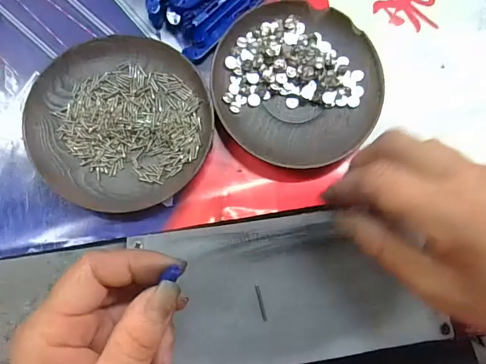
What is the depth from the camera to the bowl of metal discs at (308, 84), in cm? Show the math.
Edge pixels: (210, 84), (384, 84)
True size across the line of sight ≈ 12.0 cm
Size in the image = 384 − 210 = 174 px
Focal length ≈ 400 px
Distance from the camera = focal length × true size ÷ size in the image = 400 × 12.0 ÷ 174 = 27.6 cm
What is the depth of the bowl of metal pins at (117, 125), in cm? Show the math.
Edge pixels: (21, 123), (213, 123)
True size across the line of sight ≈ 12.8 cm
Size in the image = 213 − 21 = 192 px
Distance from the camera = focal length × true size ÷ size in the image = 400 × 12.8 ÷ 192 = 26.7 cm
